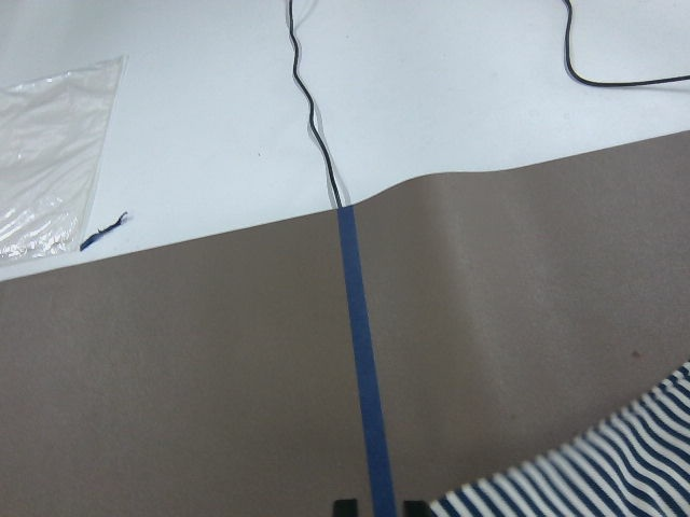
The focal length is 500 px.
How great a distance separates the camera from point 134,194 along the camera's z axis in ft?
1.65

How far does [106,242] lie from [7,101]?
328mm

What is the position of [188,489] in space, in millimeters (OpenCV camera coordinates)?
(-74, 108, 236)

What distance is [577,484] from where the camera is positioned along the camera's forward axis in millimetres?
201

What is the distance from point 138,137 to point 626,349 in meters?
0.51

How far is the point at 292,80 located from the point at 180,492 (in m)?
0.43

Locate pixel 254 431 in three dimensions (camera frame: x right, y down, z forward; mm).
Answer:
(-44, 82, 243)

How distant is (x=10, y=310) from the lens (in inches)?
12.50

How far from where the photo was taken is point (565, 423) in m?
0.21

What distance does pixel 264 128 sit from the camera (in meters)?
0.51

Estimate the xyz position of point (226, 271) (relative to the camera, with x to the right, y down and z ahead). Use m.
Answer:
(-0.070, 0.006, 0.295)

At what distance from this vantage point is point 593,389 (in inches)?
8.57

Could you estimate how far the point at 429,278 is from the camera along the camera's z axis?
0.26 m

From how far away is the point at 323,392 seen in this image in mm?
244

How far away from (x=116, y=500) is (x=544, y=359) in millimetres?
213

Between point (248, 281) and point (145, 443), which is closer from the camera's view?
point (145, 443)

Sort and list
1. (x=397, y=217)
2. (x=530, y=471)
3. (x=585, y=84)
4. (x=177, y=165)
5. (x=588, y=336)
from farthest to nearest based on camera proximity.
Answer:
1. (x=177, y=165)
2. (x=585, y=84)
3. (x=397, y=217)
4. (x=588, y=336)
5. (x=530, y=471)

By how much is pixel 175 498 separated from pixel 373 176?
0.30m

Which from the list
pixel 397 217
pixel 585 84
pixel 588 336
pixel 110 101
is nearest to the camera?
pixel 588 336

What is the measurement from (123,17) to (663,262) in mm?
721

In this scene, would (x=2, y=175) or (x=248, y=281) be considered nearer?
(x=248, y=281)

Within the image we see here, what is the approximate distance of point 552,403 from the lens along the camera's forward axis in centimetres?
21.8

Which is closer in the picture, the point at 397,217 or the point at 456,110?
the point at 397,217
